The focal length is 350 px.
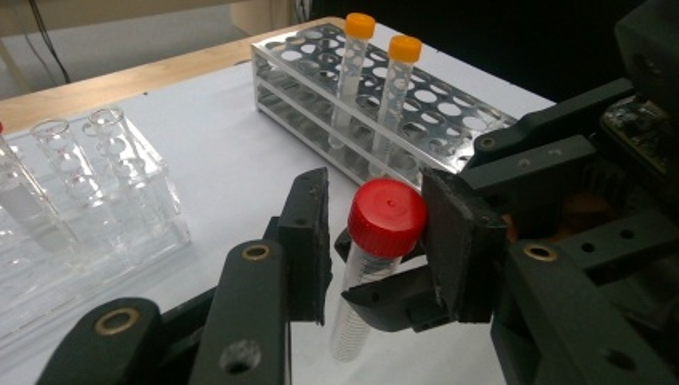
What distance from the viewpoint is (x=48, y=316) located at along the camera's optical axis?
205mm

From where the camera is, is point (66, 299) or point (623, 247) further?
point (66, 299)

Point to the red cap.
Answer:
(388, 217)

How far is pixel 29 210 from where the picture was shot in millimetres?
168

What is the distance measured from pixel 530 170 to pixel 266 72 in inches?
11.36

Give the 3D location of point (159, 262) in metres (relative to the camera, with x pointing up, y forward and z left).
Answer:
(-0.048, 0.238, 0.124)

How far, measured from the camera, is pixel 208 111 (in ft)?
1.192

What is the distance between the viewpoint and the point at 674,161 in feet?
0.316

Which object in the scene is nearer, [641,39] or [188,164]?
[641,39]

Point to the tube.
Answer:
(351, 329)

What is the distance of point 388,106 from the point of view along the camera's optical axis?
24.9 centimetres

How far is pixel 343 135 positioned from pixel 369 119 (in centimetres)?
3.7

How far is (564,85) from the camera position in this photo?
90.8 centimetres

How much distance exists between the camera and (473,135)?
25.4 centimetres

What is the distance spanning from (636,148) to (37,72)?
2.031 meters

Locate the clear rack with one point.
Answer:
[96, 217]

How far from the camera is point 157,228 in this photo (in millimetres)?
226

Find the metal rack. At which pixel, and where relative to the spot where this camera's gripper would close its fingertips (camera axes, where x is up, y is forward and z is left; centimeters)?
[449,121], offset (5.6, 15.2, -7.3)

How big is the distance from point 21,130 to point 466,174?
1.392 ft

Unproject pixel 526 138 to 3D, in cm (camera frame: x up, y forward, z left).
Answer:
(2.0, 12.6, -6.8)

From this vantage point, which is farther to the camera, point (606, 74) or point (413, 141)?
point (606, 74)
